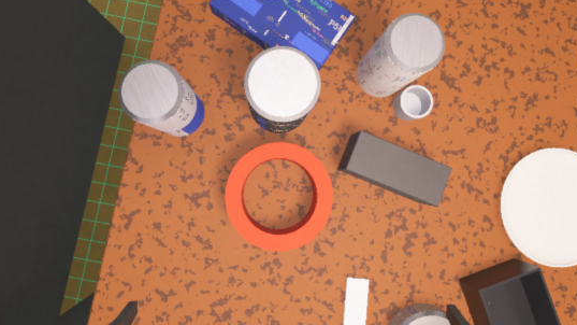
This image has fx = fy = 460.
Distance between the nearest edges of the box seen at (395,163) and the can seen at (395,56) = 2.0 inches
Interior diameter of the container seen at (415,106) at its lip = 1.2 inches
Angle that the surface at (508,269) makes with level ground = 90 degrees
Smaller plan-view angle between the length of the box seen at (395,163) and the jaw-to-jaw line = 21 degrees
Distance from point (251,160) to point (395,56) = 6.8 inches
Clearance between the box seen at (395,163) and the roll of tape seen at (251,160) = 0.7 inches
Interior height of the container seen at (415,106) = 1.2 inches
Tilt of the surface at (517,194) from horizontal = 0 degrees
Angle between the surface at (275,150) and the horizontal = 0 degrees
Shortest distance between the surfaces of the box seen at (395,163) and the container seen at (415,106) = 1.5 inches
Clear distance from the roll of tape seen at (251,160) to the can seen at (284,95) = 0.5 inches
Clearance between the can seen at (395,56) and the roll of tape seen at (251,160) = 3.8 inches
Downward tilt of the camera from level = 87 degrees
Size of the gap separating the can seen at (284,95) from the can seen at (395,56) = 2.3 inches
